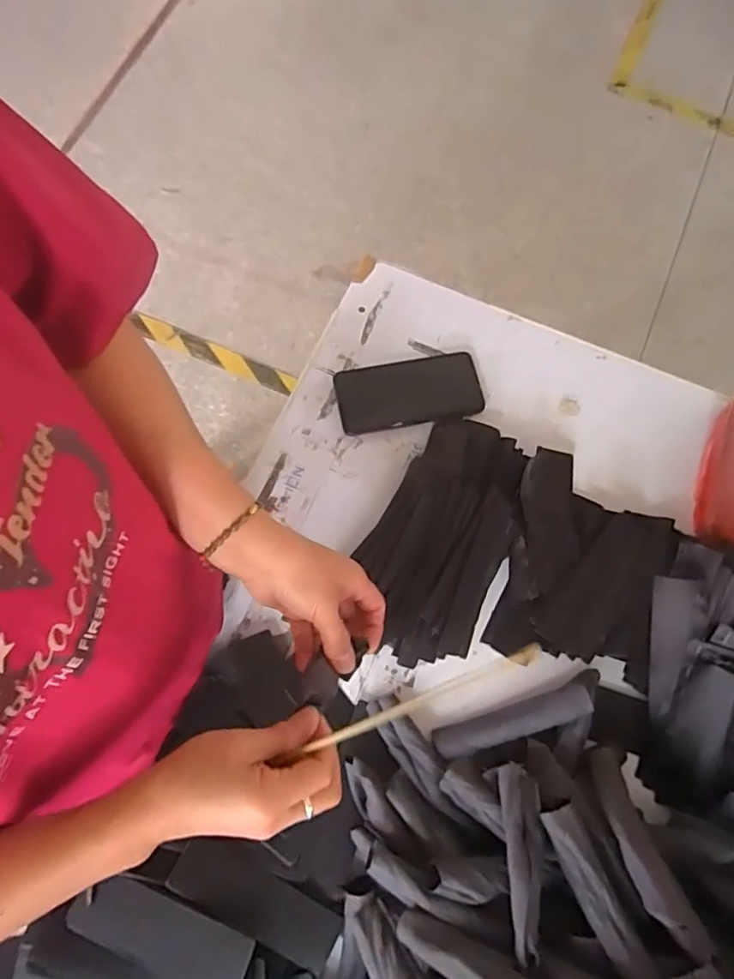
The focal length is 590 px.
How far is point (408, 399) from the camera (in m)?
0.669
